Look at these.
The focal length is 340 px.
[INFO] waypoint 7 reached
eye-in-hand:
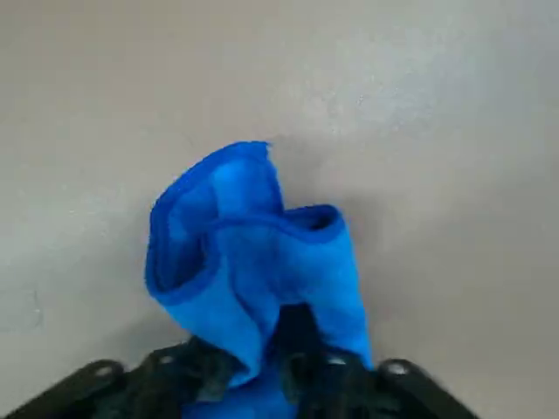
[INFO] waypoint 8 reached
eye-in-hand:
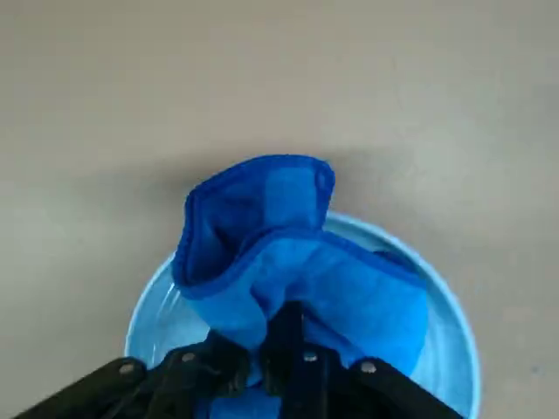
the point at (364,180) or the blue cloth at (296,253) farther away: point at (364,180)
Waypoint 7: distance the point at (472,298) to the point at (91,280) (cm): 19.1
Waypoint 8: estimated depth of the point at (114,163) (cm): 20.7
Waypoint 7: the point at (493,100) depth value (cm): 15.4
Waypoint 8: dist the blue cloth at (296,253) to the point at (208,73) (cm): 12.8
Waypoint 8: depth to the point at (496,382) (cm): 20.0
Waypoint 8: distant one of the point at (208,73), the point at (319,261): point at (208,73)
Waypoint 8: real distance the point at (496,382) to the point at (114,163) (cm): 26.7
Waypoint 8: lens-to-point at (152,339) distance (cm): 20.1
